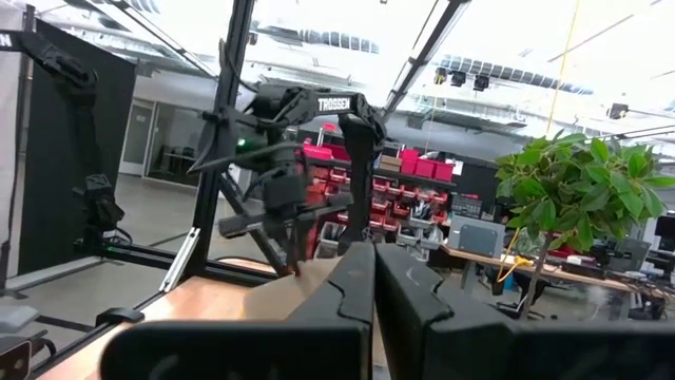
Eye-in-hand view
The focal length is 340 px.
Operator: depth check: point (53, 238) vs point (156, 49), which is farther
Reply in plain English.
Robot: Looks like point (156, 49).
Operator: Determine whether point (488, 196) is located at a distance greater than 3 m from the camera. Answer yes or no.
Robot: yes
Operator: Which sits closer to the camera, point (387, 96) or point (389, 322), in this frame? Reply in plain English.
Robot: The closer one is point (389, 322).
Operator: Need depth of point (500, 46) from the camera. Report lengths in metres. Reply in plain English.
Robot: About 3.29 m from the camera.
